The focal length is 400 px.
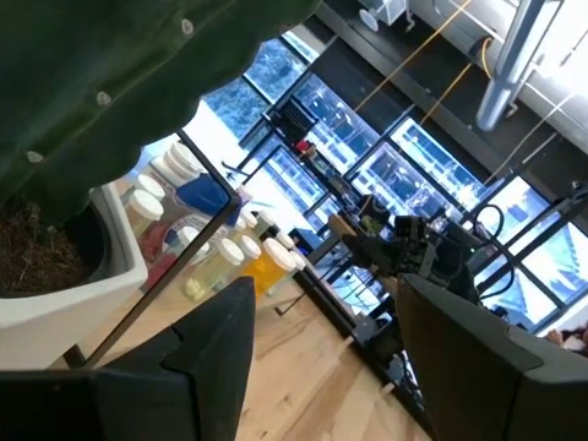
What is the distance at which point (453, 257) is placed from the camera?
66.0 centimetres

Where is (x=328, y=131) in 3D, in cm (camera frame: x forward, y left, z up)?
(462.8, -40.1, 102.9)

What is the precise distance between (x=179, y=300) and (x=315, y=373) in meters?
0.277

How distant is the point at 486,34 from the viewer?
13.291 feet

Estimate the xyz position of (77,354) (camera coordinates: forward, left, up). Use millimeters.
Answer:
(232, 129, -80)

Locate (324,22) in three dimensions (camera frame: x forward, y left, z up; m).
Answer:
(4.904, -0.366, 2.440)

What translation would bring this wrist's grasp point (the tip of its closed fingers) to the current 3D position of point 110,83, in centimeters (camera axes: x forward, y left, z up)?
(0.1, 6.0, 5.8)

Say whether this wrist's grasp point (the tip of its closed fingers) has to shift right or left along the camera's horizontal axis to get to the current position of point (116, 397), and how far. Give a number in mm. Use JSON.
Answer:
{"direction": "left", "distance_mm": 27}

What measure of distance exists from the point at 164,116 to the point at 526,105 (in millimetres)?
4953

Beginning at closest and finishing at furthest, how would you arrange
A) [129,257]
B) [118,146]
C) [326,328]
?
[118,146]
[129,257]
[326,328]

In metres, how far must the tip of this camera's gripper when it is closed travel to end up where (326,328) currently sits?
0.627

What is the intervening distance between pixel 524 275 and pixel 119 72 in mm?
4805

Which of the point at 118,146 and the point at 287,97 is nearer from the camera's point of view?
the point at 118,146

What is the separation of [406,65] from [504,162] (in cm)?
153.8

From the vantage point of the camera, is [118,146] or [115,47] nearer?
[115,47]

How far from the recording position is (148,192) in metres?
0.312

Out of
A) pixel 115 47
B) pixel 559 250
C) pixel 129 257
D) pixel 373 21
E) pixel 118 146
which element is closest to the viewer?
pixel 115 47

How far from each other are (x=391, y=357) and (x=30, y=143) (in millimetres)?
737

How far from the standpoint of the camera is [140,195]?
0.962 ft

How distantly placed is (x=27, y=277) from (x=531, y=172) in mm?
4900

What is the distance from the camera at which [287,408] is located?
0.432 m

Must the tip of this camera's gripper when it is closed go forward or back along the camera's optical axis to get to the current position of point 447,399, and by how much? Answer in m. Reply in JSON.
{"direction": "back", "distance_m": 0.032}

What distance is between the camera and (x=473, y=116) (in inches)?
171.78

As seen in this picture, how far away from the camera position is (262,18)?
0.442 feet

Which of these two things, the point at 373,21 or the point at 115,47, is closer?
the point at 115,47

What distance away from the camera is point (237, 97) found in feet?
16.459

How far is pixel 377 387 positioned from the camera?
2.228ft
